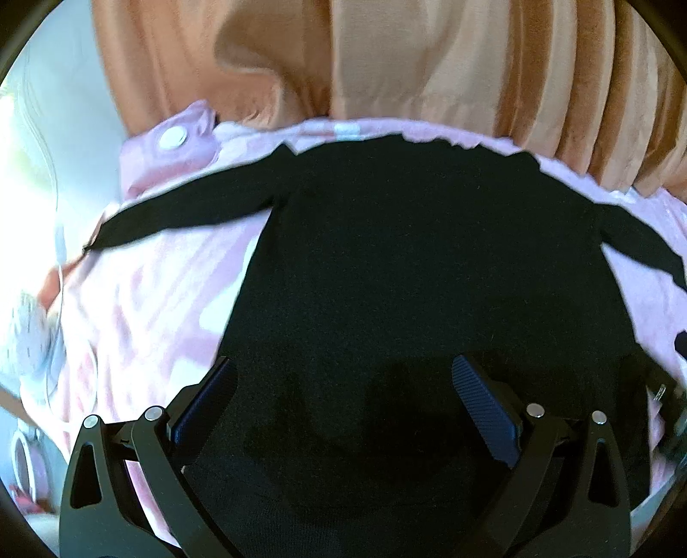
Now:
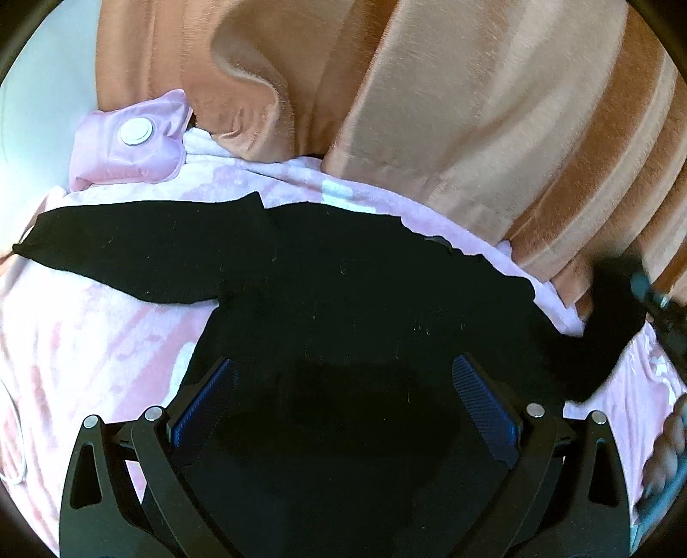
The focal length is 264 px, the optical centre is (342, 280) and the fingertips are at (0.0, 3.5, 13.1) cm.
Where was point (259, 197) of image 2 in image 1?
[286, 147]
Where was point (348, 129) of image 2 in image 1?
[336, 80]
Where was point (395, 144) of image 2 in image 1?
[375, 79]
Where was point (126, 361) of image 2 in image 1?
[204, 264]
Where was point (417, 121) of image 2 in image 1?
[383, 57]
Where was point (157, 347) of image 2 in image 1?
[229, 247]
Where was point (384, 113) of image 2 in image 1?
[357, 60]
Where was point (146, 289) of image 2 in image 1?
[215, 219]
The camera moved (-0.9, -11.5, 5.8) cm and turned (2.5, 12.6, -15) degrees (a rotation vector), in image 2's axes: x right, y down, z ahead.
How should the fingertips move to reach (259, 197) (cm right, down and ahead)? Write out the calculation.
Same point in image 1: (286, 147)
Lens distortion: too large to triangulate
Estimated depth ≈ 27.8 cm
Right of the camera ≈ -9.4 cm
Down from the camera ≈ -9.4 cm
Offset = (right, down, depth) - fingertips = (-9.4, -9.4, 27.8) - (0.0, 3.5, 13.1) = (-9.4, -12.9, 14.7) cm
Between the fingers? no
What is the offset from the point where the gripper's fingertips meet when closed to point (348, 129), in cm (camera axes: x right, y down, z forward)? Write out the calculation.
Same point in image 1: (336, 80)
Lens distortion: too large to triangulate
Estimated depth ≈ 27.6 cm
Right of the camera ≈ 0.7 cm
Down from the camera ≈ -17.8 cm
Offset = (right, down, depth) - fingertips = (0.7, -17.8, 27.6) - (0.0, 3.5, 13.1) = (0.7, -21.3, 14.5) cm
Between the fingers? no
